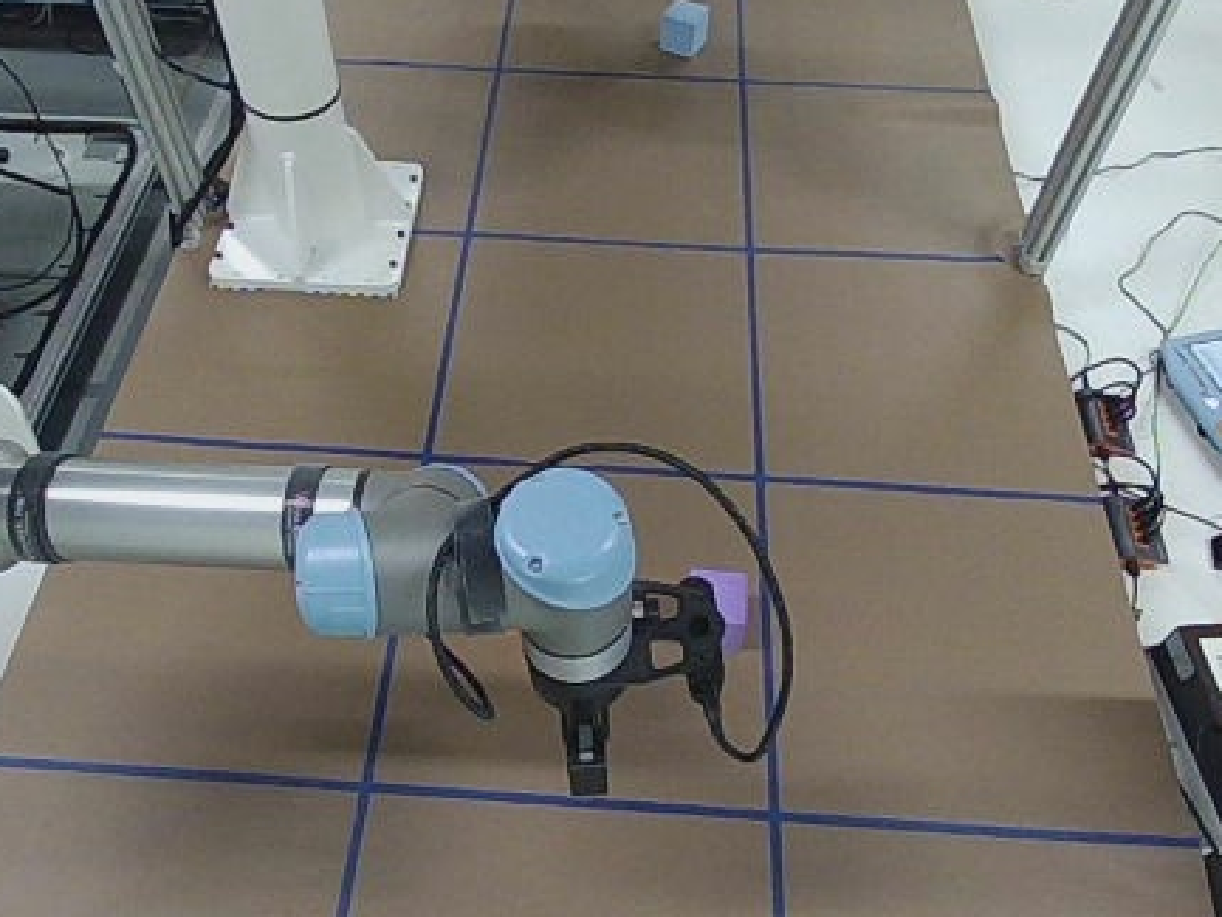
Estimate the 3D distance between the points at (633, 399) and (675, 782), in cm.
49.0
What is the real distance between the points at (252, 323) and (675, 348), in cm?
55.7
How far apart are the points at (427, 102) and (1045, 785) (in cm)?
129.6
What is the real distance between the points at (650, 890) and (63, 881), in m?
0.544
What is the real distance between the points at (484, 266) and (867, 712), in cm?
78.0
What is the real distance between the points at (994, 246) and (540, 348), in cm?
66.1
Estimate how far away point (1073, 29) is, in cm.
194.8
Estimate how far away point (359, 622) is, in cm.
59.4
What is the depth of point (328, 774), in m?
1.027
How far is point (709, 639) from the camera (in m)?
0.696
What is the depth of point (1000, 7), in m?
2.002
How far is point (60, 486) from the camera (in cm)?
71.7
